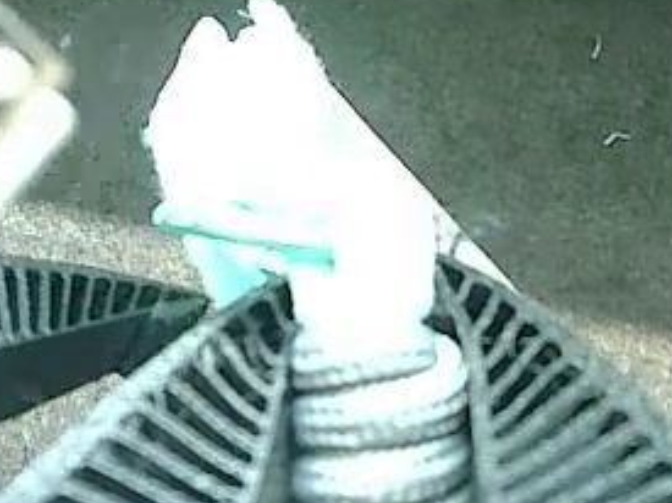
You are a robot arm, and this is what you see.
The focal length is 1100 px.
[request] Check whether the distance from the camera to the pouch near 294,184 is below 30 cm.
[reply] yep
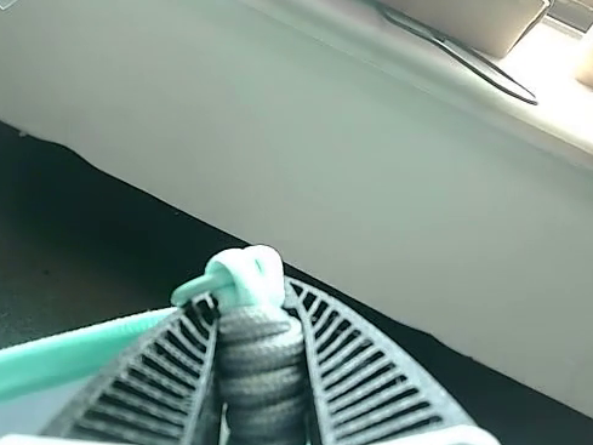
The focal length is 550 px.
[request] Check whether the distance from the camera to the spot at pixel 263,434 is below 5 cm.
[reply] nope
